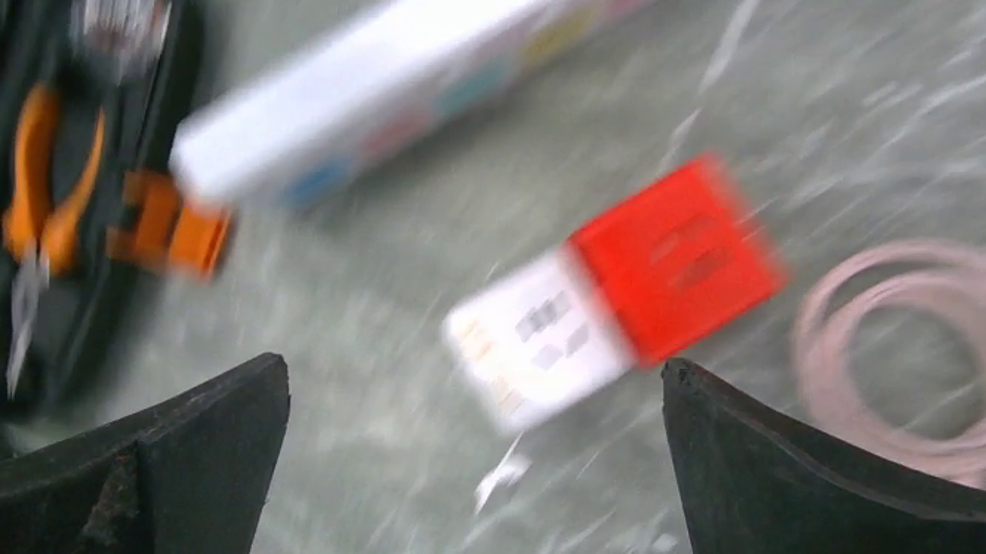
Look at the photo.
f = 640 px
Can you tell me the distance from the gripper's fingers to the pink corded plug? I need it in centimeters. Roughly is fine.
24 cm
